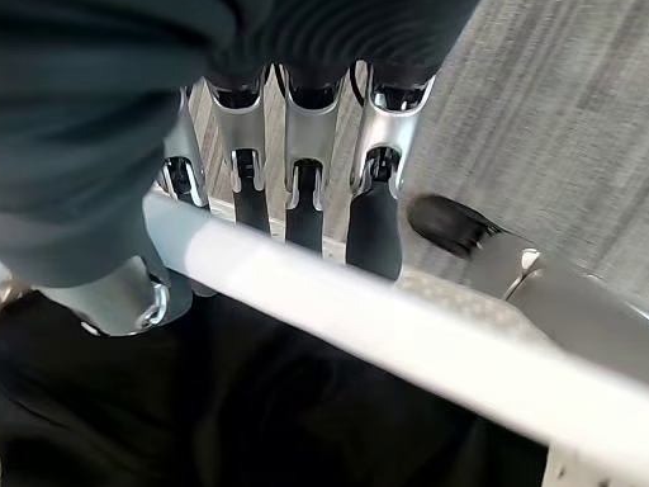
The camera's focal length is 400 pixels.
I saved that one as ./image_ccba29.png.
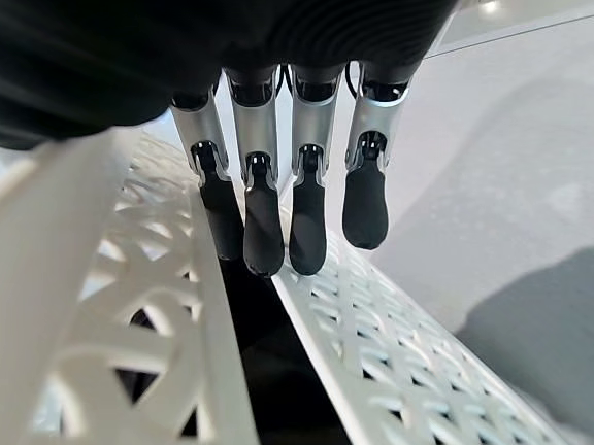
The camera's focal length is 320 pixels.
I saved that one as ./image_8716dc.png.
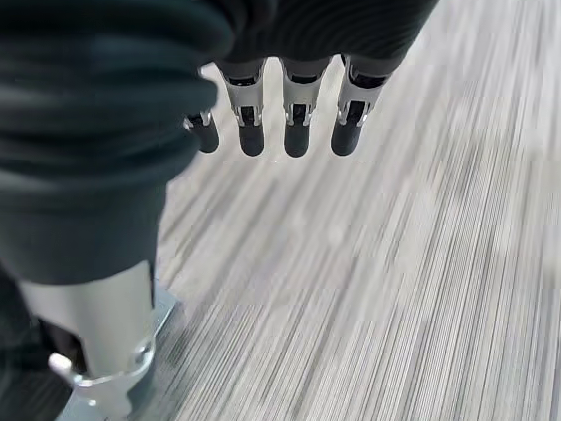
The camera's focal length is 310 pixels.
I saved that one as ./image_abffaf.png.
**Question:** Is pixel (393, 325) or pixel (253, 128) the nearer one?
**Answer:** pixel (253, 128)

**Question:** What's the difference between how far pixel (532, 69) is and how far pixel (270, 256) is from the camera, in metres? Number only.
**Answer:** 0.281

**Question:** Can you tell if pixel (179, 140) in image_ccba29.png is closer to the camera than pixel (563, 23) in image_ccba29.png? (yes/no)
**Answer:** yes

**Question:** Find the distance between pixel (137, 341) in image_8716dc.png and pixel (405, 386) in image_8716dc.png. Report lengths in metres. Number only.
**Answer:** 0.065

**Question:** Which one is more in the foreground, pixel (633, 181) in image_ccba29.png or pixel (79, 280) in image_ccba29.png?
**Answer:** pixel (79, 280) in image_ccba29.png

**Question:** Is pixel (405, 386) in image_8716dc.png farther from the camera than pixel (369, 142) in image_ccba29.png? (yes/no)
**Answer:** no

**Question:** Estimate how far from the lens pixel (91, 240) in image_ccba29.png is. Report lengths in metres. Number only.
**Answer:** 0.060

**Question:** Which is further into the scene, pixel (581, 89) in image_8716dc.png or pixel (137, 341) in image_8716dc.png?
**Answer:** pixel (581, 89) in image_8716dc.png

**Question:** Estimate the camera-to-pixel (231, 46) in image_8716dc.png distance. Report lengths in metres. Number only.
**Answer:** 0.059

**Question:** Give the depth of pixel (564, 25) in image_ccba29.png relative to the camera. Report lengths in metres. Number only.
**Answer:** 0.588

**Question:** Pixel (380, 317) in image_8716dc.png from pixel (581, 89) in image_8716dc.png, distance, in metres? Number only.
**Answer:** 0.113

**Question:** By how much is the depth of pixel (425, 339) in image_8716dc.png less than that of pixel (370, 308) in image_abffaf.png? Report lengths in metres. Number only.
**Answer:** 0.586

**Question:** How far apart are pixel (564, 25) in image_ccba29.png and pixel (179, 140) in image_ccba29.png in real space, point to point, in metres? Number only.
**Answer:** 0.642

